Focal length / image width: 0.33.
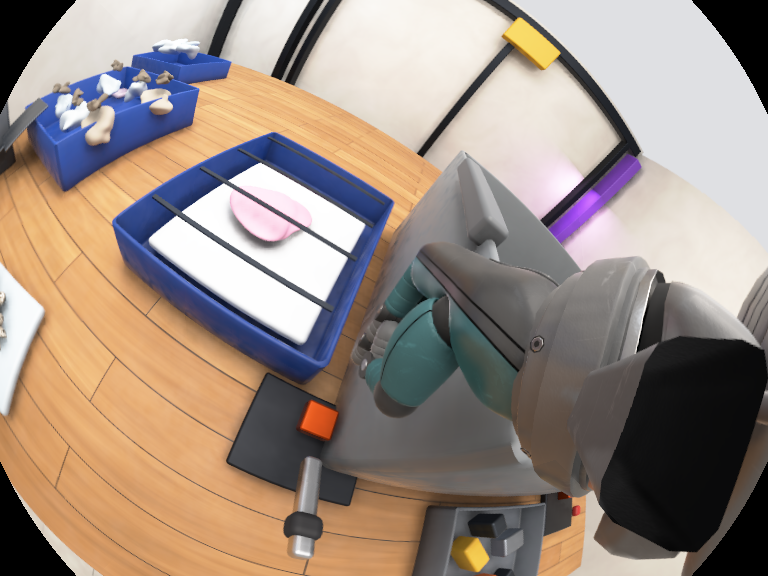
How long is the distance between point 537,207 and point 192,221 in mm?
2504

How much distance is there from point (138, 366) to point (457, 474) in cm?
48.6

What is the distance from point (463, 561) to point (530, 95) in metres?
2.552

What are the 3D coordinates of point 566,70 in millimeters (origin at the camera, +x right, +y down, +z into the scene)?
(1442, -1719, 1091)

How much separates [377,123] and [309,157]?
1.485 m

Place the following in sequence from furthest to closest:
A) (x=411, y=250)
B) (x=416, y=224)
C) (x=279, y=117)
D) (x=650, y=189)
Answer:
(x=650, y=189) → (x=279, y=117) → (x=416, y=224) → (x=411, y=250)

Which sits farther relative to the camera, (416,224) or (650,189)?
(650,189)

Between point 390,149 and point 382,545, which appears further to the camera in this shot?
point 390,149

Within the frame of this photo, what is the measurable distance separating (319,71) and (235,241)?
206.1cm

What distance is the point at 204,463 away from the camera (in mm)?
258

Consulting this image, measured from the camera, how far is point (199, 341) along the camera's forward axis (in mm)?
366

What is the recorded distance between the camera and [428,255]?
0.397 feet

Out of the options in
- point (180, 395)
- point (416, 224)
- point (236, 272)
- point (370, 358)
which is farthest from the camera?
point (416, 224)

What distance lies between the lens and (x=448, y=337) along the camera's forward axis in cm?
8.6

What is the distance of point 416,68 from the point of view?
144.4 cm

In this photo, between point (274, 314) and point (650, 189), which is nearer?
point (274, 314)

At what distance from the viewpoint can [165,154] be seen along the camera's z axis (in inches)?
20.33

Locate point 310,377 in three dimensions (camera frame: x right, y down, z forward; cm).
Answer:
(-12.2, 14.9, 39.3)

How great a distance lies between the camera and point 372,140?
1.426m

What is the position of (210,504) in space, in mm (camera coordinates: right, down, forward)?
(-266, 332, 221)

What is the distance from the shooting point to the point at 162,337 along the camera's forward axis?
32.4 cm

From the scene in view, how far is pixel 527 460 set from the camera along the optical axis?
11.1 cm

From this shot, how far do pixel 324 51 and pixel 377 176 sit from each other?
1541mm
